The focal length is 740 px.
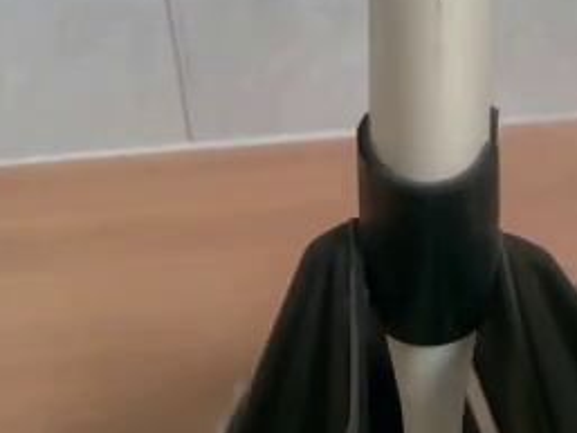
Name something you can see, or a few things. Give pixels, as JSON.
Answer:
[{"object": "utensil", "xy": [429, 14]}]

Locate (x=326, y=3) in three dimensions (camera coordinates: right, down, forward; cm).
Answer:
(3.4, -17.8, 63.7)

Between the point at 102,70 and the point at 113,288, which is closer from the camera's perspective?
the point at 113,288

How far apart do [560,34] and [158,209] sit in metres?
0.397

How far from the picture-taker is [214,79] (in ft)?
2.221

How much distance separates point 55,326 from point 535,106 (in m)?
0.489

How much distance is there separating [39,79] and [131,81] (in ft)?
0.246

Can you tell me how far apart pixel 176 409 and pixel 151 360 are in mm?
45

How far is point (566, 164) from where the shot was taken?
0.641 m

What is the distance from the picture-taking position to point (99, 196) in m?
0.600

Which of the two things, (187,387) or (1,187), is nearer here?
(187,387)

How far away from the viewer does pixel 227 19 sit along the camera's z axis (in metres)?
0.642

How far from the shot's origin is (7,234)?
56.0 cm

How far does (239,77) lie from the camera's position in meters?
0.674

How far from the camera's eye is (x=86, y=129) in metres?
0.689

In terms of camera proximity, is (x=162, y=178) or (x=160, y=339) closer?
(x=160, y=339)

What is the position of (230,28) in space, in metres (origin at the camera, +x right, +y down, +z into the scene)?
(-0.047, -0.158, 0.647)

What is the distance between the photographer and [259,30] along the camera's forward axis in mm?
649
